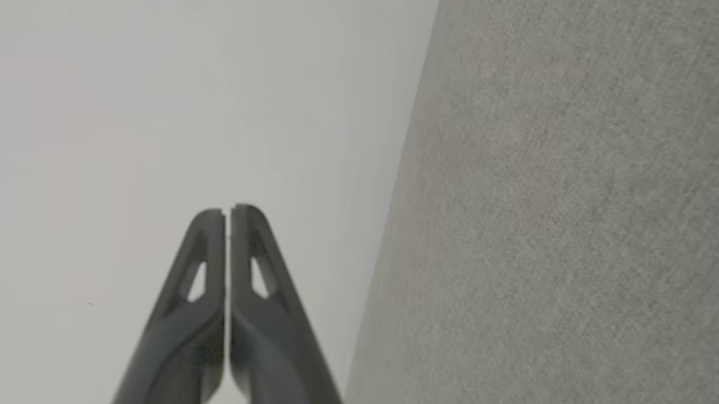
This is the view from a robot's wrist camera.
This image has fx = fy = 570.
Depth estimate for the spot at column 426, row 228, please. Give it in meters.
The depth is 0.400 m.
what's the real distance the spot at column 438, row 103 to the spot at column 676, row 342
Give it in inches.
Somewhere around 8.2 in.
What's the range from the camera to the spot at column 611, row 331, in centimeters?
The camera is 23.3 cm from the spot at column 611, row 331.
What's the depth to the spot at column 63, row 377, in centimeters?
76.3 cm from the camera.
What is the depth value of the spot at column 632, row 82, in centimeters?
It's 21.8 cm away.
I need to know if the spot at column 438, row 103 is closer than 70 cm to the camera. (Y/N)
Y
